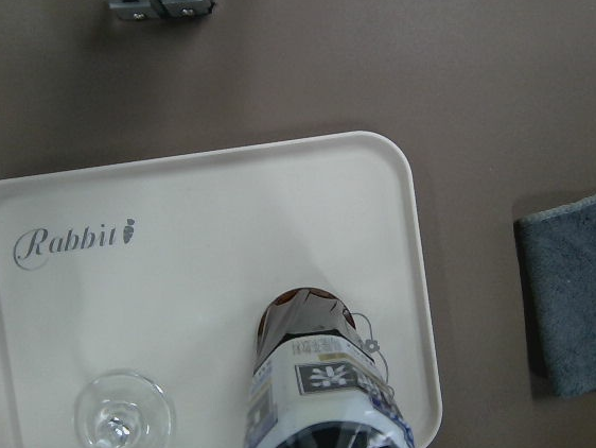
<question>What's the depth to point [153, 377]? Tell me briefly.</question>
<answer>33.9 centimetres.</answer>
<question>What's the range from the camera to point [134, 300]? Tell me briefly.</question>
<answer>Maybe 33.7 centimetres.</answer>
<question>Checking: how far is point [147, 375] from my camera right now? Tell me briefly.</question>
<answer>Roughly 33.9 centimetres.</answer>
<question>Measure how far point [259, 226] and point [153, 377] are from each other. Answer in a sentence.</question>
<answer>My estimate is 12.7 centimetres.</answer>
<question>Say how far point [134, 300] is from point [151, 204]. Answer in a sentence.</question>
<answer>I get 6.7 centimetres.</answer>
